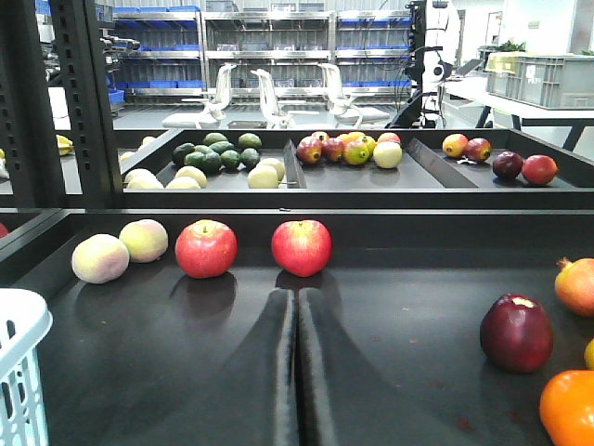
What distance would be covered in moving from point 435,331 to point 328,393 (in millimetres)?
583

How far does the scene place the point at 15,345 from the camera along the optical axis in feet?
1.12

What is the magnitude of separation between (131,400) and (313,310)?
18.34 inches

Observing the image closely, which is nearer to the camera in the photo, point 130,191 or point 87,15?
point 87,15

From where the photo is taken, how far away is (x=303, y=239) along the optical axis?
2.379ft

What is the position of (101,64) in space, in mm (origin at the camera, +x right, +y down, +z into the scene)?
(-349, -263, 847)

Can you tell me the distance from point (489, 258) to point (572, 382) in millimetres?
405

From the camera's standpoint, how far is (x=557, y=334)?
1.977 ft

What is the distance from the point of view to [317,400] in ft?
0.23

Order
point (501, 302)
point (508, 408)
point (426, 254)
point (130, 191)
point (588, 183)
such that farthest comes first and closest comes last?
point (588, 183), point (130, 191), point (426, 254), point (501, 302), point (508, 408)

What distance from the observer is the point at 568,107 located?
2058 millimetres

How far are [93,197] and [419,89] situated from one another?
191.5cm

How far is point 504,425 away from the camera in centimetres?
45.8

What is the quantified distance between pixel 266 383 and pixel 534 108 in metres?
2.39

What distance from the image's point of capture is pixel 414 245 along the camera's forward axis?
858 mm

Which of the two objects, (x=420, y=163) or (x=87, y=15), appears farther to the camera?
(x=420, y=163)

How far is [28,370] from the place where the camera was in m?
0.38

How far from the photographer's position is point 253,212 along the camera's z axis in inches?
33.20

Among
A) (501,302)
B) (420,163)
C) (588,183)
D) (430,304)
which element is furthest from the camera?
(420,163)

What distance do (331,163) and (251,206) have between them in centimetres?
55.4

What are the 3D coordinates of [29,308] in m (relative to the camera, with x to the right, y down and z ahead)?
(-0.222, 0.084, 0.392)

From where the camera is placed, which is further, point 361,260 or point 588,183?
point 588,183

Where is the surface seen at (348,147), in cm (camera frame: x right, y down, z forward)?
(16.7, -18.7, 139.6)
